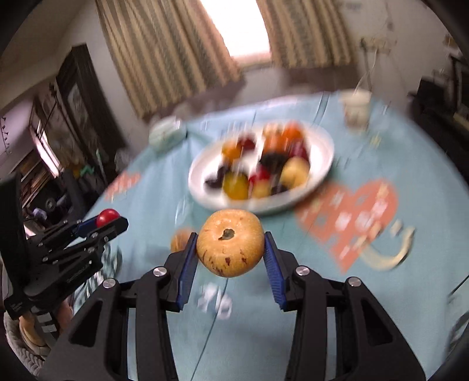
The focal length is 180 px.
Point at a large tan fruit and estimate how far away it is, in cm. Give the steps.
Position in the image: (230, 241)
Endpoints: (196, 242), (263, 244)
Span in pixels = sqrt((263 - 196)**2 + (244 - 242)**2) = 67 px
Real span ~ 4.1 cm
Distance from the camera = focal length * real span / span in pixels = 180 * 4.1 / 67 = 11.0 cm
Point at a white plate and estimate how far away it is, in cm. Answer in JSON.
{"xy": [319, 142], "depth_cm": 28.6}
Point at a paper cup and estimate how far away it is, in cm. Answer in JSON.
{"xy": [355, 102], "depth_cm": 25.5}
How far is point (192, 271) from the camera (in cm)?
9.3
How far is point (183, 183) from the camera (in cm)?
37.5
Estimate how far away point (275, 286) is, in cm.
7.8
